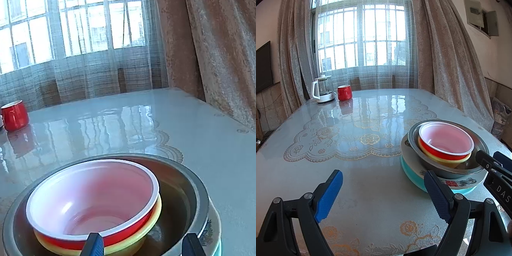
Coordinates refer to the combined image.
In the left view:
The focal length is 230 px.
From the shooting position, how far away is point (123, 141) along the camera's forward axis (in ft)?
1.625

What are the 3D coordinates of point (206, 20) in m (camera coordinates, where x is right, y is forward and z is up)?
(0.325, 0.908, 0.483)

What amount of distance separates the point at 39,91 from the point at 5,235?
116.7 cm

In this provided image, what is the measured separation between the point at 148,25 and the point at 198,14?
0.316 m

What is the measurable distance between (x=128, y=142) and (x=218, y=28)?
2.476 feet

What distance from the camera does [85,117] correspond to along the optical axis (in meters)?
0.711

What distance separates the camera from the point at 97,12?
1.189 m

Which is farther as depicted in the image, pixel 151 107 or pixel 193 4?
pixel 193 4

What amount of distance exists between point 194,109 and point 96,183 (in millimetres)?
481

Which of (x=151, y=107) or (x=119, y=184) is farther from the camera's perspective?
(x=151, y=107)

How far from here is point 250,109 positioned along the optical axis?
948 mm

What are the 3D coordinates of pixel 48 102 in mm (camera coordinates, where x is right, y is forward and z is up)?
(-443, 1253, 156)

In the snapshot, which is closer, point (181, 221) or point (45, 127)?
point (181, 221)

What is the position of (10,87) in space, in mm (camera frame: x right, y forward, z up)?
(-633, 1146, 243)

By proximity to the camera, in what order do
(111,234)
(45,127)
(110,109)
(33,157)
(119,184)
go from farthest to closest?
(110,109), (45,127), (33,157), (119,184), (111,234)

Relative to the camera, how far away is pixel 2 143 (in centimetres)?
61.7

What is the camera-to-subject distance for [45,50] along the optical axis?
1253 millimetres

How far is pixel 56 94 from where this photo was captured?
1235 mm

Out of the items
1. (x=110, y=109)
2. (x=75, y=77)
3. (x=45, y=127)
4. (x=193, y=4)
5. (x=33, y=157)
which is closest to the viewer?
(x=33, y=157)

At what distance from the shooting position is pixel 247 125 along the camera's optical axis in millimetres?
951

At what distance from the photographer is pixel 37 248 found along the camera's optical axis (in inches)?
6.28

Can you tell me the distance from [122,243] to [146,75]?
3.697 feet

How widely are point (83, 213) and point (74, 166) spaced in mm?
49
